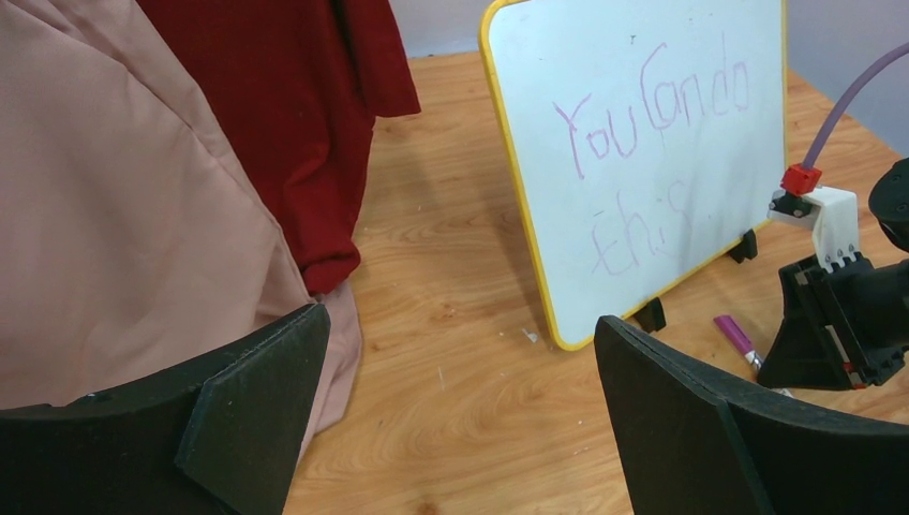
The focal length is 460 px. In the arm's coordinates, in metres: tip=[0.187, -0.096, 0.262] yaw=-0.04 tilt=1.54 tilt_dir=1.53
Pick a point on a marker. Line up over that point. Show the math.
Marker: at (724, 321)
Where the gripper would land: (441, 493)
Gap right in the image ≈ 0.268 m
Gap up in the image ≈ 0.160 m
Image right, in the arm's axes = (cos(yaw), sin(yaw)) = (cos(-0.04), sin(-0.04)) = (0.999, -0.040)
Image up, in the arm's axes = (-sin(yaw), cos(yaw)) = (0.040, 0.999)
Move = gap right × image right + gap up × image up = 0.268 × (0.999, -0.040) + 0.160 × (0.040, 0.999) = (0.274, 0.149) m
Target = tip + move = (0.187, -0.096) + (0.274, 0.149) = (0.461, 0.053) m
Length of the move = √(0.274² + 0.149²) = 0.312 m
Lined up already (within 0.02 m)? 0.312 ≥ 0.02, so no
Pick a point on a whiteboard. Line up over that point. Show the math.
Whiteboard: at (639, 83)
Where the gripper would land: (441, 493)
Gap right in the image ≈ 0.142 m
Gap up in the image ≈ 0.271 m
Image right, in the arm's axes = (cos(yaw), sin(yaw)) = (cos(-0.04), sin(-0.04)) = (0.999, -0.040)
Image up, in the arm's axes = (-sin(yaw), cos(yaw)) = (0.040, 0.999)
Move = gap right × image right + gap up × image up = 0.142 × (0.999, -0.040) + 0.271 × (0.040, 0.999) = (0.153, 0.265) m
Target = tip + move = (0.187, -0.096) + (0.153, 0.265) = (0.340, 0.169) m
Length of the move = √(0.153² + 0.265²) = 0.306 m
Lined up already (within 0.02 m)? 0.306 ≥ 0.02, so no
